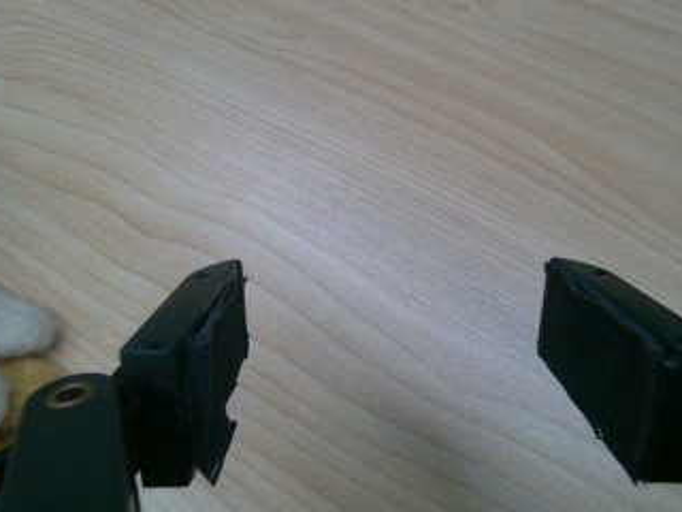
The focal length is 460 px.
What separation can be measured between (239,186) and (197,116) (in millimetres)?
46

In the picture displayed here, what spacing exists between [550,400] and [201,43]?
22.4 cm

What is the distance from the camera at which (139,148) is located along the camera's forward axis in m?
0.203

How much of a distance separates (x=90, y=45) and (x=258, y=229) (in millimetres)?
146

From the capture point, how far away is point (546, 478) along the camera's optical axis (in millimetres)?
138

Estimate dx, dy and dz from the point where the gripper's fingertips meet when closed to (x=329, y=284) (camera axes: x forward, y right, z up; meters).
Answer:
(0.058, -0.016, -0.004)

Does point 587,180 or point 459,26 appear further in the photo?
point 459,26

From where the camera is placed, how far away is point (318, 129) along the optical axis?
205mm

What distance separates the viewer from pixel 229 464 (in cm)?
14.3

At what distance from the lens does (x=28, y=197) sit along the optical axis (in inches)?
7.59

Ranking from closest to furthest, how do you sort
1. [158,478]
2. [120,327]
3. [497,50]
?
[158,478] < [120,327] < [497,50]

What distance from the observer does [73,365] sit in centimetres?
15.9

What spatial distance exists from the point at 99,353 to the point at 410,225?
0.396ft

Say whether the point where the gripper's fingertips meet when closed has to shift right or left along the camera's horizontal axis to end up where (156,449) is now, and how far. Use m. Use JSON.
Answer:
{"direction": "left", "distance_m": 0.039}

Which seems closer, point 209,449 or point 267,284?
point 209,449

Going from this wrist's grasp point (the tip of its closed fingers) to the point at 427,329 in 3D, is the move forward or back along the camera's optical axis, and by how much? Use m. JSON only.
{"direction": "forward", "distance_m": 0.049}

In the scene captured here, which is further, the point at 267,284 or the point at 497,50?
the point at 497,50

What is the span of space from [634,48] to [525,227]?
0.412 feet

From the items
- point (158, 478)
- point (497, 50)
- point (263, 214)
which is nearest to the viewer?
point (158, 478)

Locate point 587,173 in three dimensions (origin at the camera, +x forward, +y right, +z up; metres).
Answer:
(0.190, 0.103, 0.034)

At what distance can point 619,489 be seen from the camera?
136 mm

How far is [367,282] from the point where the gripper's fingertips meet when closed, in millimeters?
58

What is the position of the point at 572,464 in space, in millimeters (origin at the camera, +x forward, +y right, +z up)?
(140, 71, -64)

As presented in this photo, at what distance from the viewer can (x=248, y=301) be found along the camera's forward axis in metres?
0.168

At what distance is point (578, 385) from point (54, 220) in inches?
7.57

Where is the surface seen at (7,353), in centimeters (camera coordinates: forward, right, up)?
(15.7, -11.2, -3.3)

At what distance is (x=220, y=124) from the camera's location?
0.682ft
